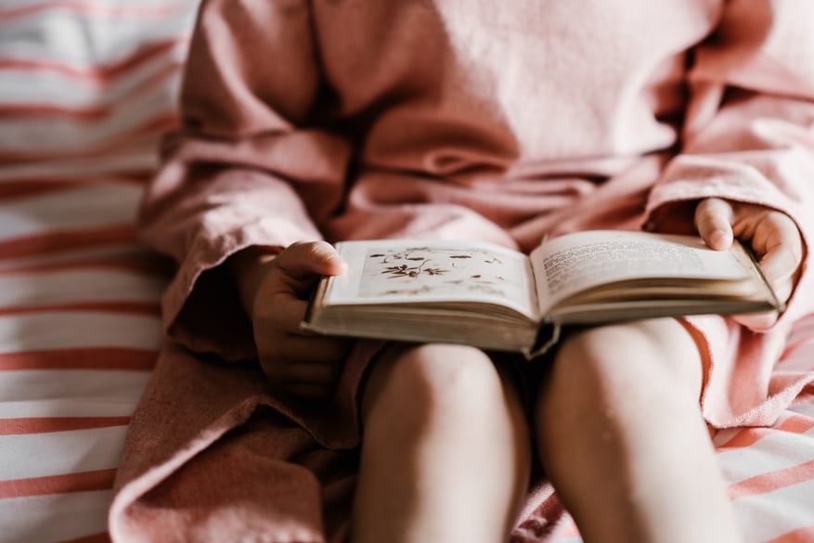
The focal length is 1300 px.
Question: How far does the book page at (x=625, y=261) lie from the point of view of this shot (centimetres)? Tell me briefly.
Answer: Estimated at 63.2 cm.

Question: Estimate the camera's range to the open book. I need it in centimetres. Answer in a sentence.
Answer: Its depth is about 64.4 cm.

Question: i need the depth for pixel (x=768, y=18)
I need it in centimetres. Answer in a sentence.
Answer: The camera is 78.9 cm from pixel (x=768, y=18).

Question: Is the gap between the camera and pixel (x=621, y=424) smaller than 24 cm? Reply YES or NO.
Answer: NO.

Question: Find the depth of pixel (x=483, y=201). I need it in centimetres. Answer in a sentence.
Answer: The camera is 79.5 cm from pixel (x=483, y=201).

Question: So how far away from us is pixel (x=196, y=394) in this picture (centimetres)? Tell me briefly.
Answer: Approximately 68.8 cm.

